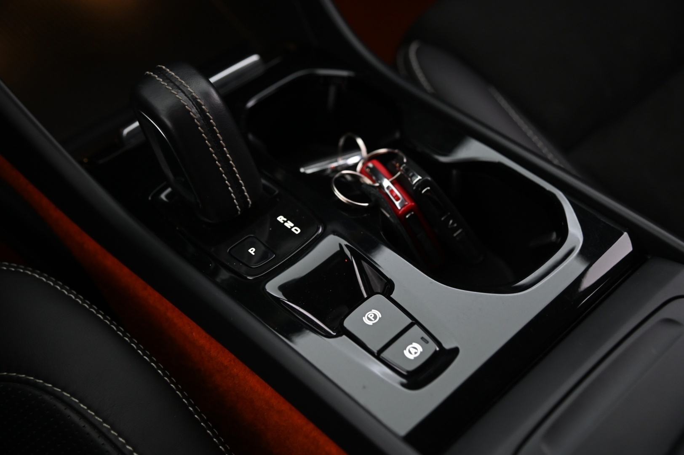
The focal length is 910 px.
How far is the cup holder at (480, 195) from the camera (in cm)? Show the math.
Edge pixels: (263, 90), (534, 278)
Actual span ~ 20.2 cm
Apparent span = sqrt((534 - 263)**2 + (278 - 90)**2) = 330 px
Depth = focal length * actual span / apparent span = 910 * 20.2 / 330 = 55.7 cm
